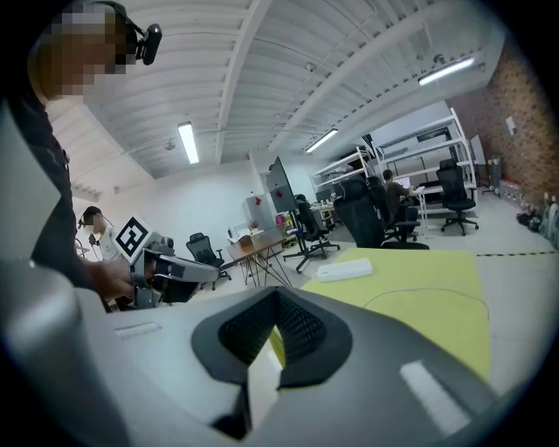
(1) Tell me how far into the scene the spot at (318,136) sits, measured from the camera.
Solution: 3.58 meters.
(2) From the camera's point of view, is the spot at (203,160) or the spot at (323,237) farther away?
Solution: The spot at (203,160).
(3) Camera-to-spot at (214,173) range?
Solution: 3.06 meters.
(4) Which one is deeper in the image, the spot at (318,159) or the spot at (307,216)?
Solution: The spot at (318,159).
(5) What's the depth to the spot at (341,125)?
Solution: 2.96 meters.
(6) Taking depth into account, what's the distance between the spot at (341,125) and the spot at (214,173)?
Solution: 3.70 meters.
